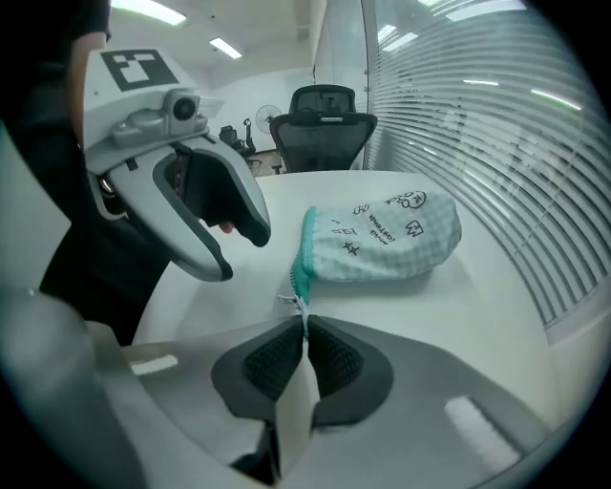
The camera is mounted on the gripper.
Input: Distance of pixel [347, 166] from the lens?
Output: about 0.881 m
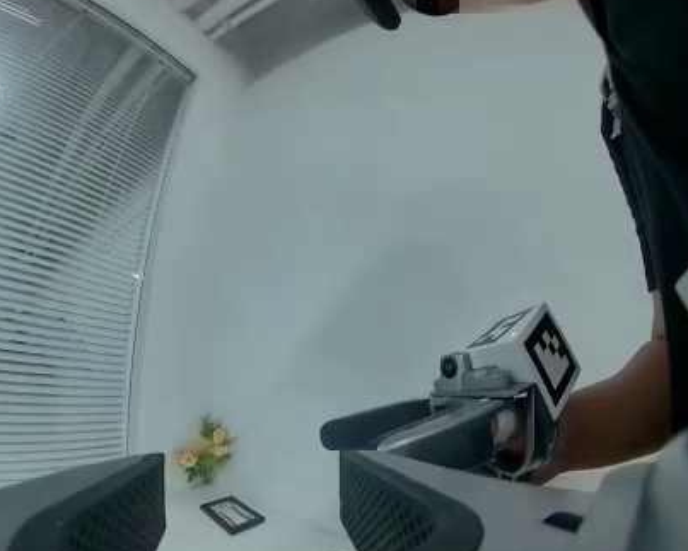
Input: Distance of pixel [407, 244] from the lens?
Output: about 0.695 m
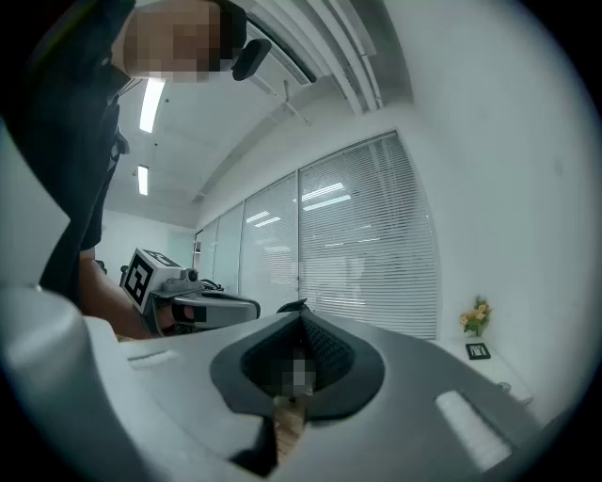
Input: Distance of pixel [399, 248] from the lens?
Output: about 0.898 m
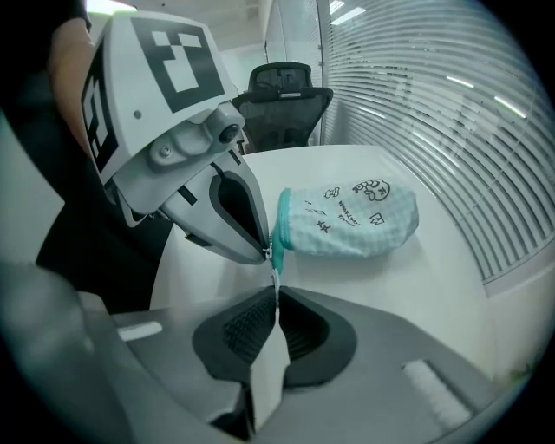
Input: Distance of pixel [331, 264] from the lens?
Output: about 0.156 m
